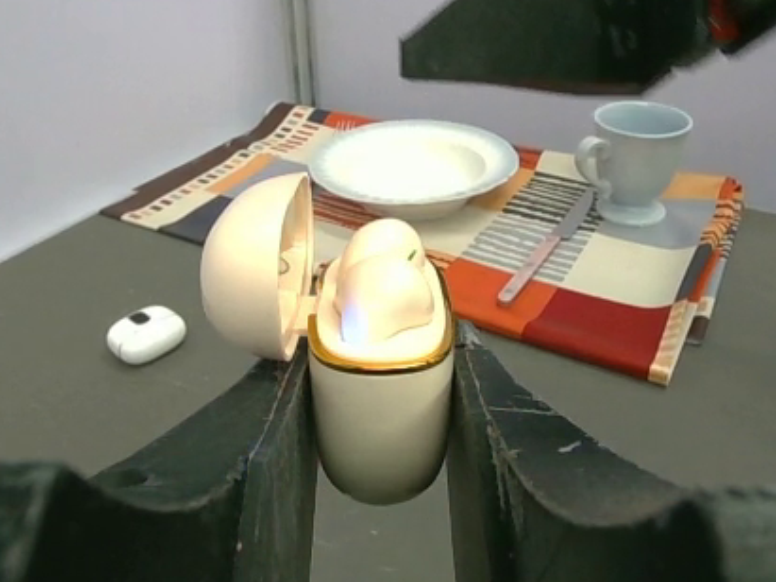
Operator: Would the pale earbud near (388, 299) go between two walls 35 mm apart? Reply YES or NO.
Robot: YES.
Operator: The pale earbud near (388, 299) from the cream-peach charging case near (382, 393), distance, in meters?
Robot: Approximately 0.014 m.
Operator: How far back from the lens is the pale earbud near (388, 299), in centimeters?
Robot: Approximately 11.0 cm.
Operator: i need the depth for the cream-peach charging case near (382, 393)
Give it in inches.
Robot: Approximately 4.2 in.
